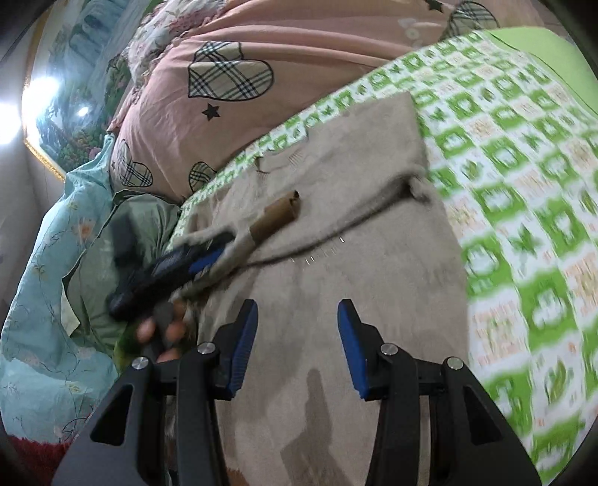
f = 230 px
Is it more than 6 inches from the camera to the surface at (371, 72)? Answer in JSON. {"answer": true}
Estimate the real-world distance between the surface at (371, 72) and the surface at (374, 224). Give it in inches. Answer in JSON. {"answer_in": 13.7}
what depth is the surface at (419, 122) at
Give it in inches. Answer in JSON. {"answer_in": 8.9}
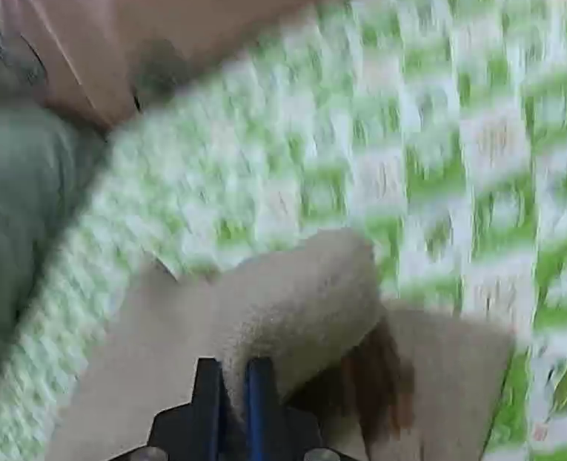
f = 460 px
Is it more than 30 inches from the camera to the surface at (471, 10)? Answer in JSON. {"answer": false}
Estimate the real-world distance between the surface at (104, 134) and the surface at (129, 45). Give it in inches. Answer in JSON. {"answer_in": 7.9}
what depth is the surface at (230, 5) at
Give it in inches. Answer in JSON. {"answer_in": 16.4}
